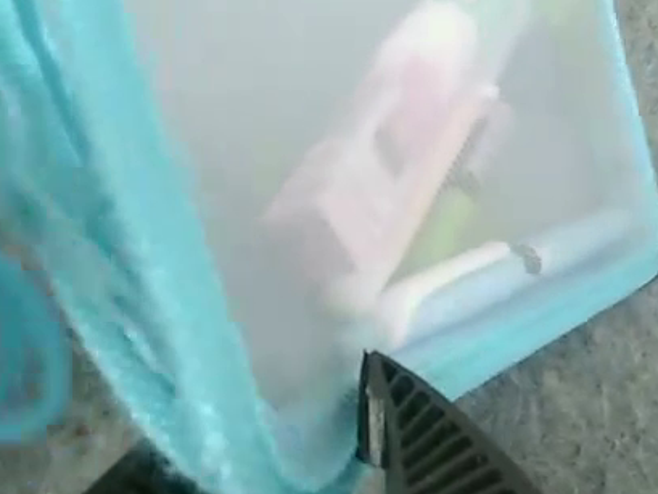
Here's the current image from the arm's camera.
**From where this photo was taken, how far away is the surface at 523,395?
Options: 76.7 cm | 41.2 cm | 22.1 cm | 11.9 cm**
22.1 cm

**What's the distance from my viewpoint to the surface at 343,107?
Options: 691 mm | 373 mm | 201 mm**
201 mm

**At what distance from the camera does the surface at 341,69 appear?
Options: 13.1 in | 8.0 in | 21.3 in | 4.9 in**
8.0 in

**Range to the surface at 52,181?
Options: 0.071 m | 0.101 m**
0.101 m

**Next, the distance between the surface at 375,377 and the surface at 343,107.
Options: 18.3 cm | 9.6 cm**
9.6 cm

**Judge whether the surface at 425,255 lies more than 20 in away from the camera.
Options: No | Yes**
No

